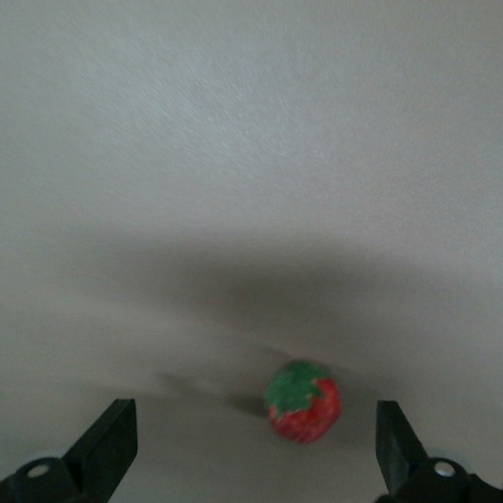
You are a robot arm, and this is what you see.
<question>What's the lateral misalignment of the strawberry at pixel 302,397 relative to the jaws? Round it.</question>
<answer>Right by 2 cm</answer>
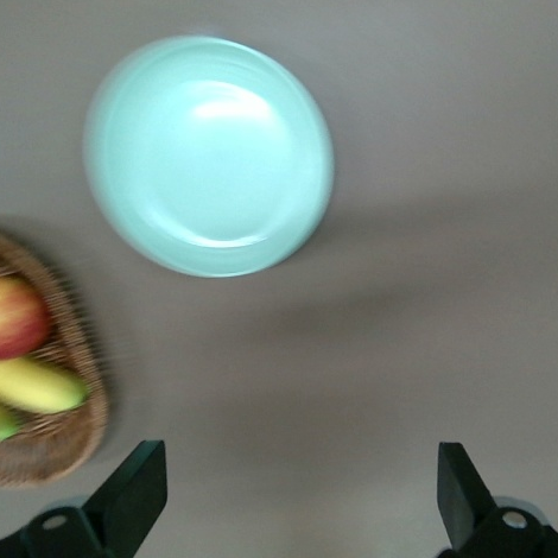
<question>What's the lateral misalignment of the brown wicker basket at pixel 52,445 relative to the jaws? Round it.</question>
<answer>Left by 29 cm</answer>
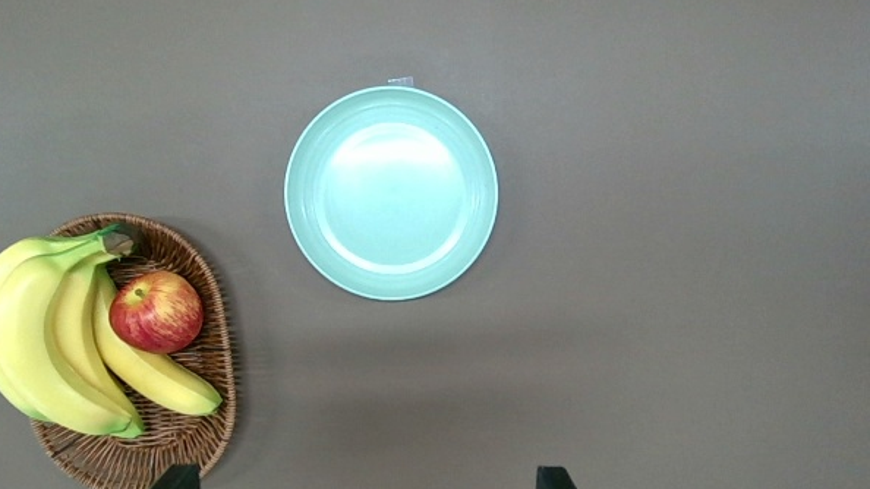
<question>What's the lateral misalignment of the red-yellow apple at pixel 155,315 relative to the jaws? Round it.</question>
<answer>Left by 21 cm</answer>
